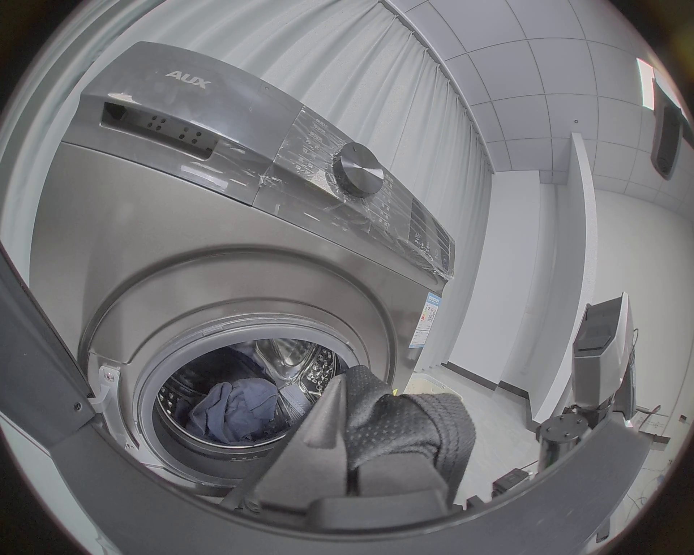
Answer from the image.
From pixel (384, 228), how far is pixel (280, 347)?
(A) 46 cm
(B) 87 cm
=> A
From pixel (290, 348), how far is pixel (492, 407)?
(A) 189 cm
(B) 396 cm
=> A
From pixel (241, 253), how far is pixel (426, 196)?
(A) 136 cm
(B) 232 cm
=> A
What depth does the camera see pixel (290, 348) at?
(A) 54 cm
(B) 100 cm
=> A
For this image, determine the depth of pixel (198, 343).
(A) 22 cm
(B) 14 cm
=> B
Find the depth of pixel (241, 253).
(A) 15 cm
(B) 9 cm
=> A
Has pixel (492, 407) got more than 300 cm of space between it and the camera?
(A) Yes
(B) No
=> B
